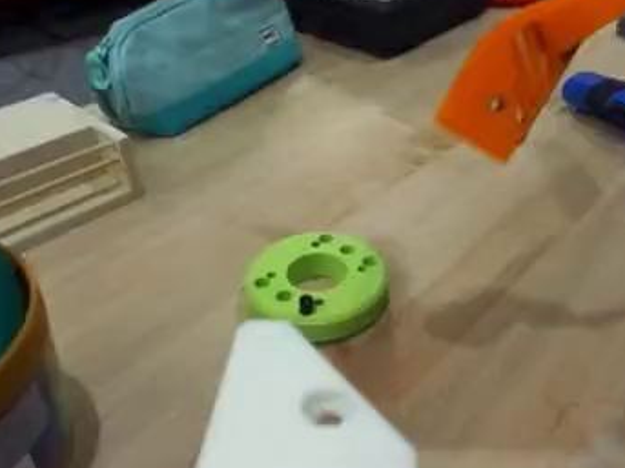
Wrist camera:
Prompt: Ranking the surface at <582, 13> and the surface at <418, 144> by distance from the camera, which comes out farther?
Response: The surface at <418, 144>

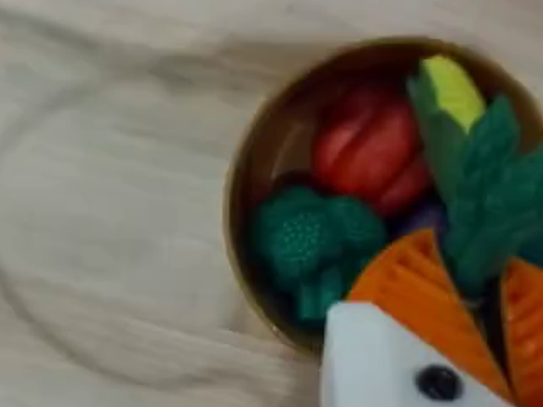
Prompt: Ranking the surface at <163, 390> and the surface at <231, 226> by distance from the camera, which comes out farther?
Response: The surface at <163, 390>

